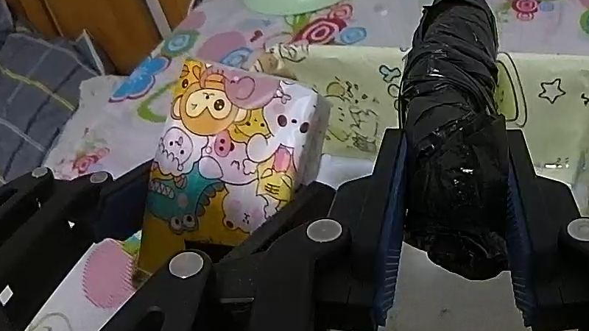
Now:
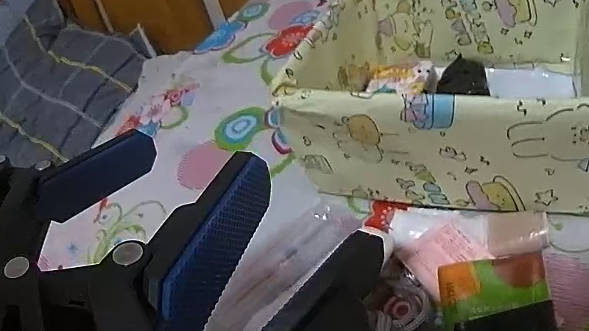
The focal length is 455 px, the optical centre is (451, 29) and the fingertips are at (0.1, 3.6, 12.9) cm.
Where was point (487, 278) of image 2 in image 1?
out of view
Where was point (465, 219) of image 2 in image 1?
out of view
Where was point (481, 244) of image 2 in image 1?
out of view
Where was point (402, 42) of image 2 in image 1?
[338, 131]
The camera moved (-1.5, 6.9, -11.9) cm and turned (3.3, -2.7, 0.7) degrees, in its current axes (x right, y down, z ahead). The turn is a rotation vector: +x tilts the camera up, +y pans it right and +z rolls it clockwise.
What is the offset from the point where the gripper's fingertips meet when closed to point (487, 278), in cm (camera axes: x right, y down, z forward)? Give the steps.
In image 1: out of view, so can't triangulate
Estimated depth ≈ 19.4 cm
Right of the camera ≈ 1.8 cm
Down from the camera ≈ 11.9 cm
From the fingertips = (right, down, depth) - fingertips = (1.8, 11.9, 19.4) - (0.1, 3.6, 12.9) = (1.7, 8.3, 6.5) cm
Between the fingers? no
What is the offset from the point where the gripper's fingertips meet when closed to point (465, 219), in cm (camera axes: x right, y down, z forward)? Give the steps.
In image 1: out of view, so can't triangulate
Estimated depth ≈ 25.8 cm
Right of the camera ≈ 0.9 cm
Down from the camera ≈ 11.5 cm
From the fingertips = (right, down, depth) - fingertips = (0.9, 11.5, 25.8) - (0.1, 3.6, 12.9) = (0.8, 7.9, 12.9) cm
Between the fingers? no
